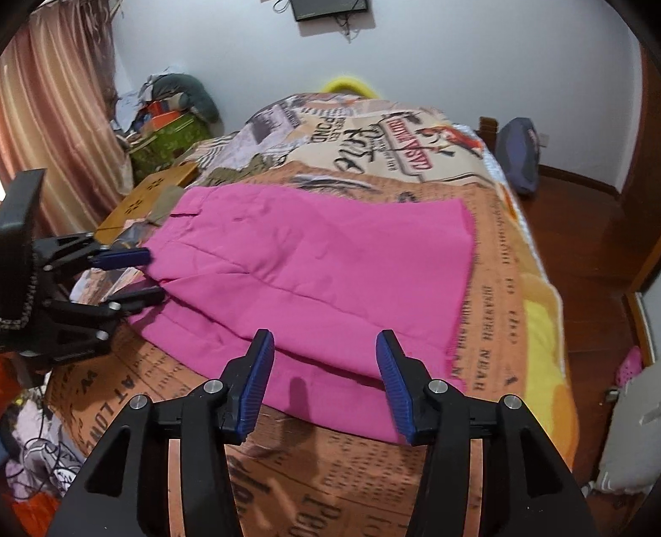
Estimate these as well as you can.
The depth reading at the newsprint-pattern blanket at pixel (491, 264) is 0.251 m.
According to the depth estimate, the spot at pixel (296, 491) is 0.103 m from the camera.
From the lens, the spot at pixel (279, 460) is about 0.114 m away.
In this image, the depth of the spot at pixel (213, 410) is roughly 0.064 m.
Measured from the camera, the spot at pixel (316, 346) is 0.161 m away.
